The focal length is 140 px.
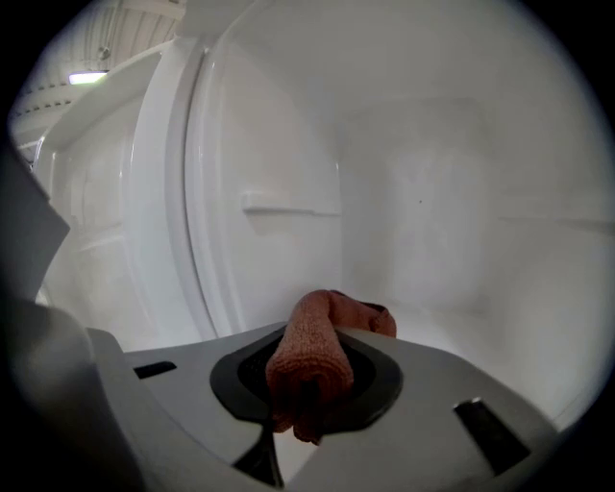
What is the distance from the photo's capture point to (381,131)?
0.463 ft

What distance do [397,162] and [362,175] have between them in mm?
45

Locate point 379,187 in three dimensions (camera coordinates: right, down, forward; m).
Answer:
(0.087, -0.071, 0.161)

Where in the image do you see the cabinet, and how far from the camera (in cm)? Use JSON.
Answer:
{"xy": [423, 191], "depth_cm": 13.5}

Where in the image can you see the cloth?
(312,356)

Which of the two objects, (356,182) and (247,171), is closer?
(247,171)

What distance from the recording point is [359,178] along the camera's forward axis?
0.554 ft

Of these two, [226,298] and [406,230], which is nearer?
[226,298]

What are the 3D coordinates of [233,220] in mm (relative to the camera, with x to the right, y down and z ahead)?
(-50, -17, 90)

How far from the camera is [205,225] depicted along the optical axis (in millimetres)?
76

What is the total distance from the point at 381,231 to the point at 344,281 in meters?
0.087

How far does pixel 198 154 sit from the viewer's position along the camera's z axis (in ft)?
0.211

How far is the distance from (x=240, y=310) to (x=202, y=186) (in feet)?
0.298

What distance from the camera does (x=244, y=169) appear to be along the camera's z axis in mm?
91

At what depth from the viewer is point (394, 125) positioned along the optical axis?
0.131m

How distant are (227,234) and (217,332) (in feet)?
0.241

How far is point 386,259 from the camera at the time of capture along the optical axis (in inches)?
6.73

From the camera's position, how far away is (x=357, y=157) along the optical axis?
6.45 inches
